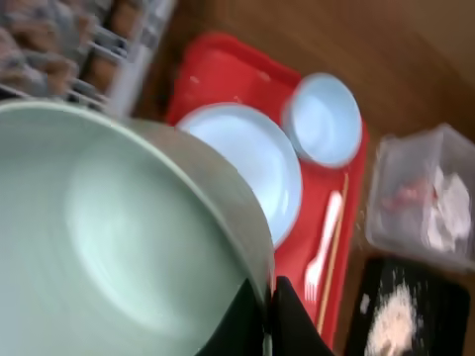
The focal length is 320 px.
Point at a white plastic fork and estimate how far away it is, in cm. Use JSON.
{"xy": [314, 268], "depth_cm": 44.7}
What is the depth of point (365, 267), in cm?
51.0
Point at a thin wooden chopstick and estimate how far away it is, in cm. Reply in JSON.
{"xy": [344, 189], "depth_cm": 48.7}
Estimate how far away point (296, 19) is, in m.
0.462
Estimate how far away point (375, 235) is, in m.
0.519
